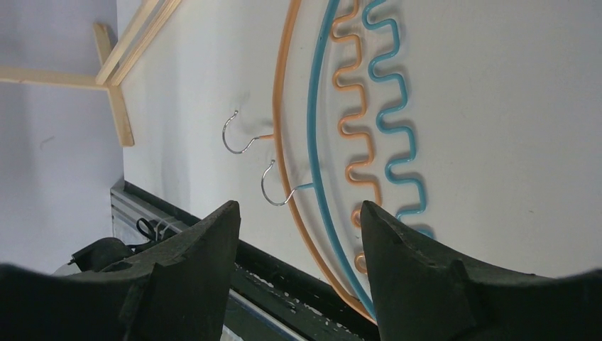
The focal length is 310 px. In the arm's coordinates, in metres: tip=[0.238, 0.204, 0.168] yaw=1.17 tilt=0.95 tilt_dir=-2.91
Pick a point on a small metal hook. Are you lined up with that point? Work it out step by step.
Small metal hook: pixel (306, 186)
Going straight down, the gripper lands at: (414, 165)
Error right in the picture ≈ -0.110 m
Error up in the picture ≈ -0.033 m
Picture right, in the arm's axes = (cos(yaw), sin(yaw)) = (cos(1.17), sin(1.17)) = (0.390, 0.921)
Picture up, in the arm's axes = (-sin(yaw), cos(yaw)) = (-0.921, 0.390)
Move = error right × picture right + error up × picture up = -0.110 × (0.390, 0.921) + (-0.033) × (-0.921, 0.390) = (-0.013, -0.114) m
Target = tip + move = (0.238, 0.204) + (-0.013, -0.114) = (0.225, 0.090) m
Length of the move = √((-0.013)² + (-0.114)²) = 0.115 m
Lined up (within 0.02 m)? 0.115 ≥ 0.02, so no
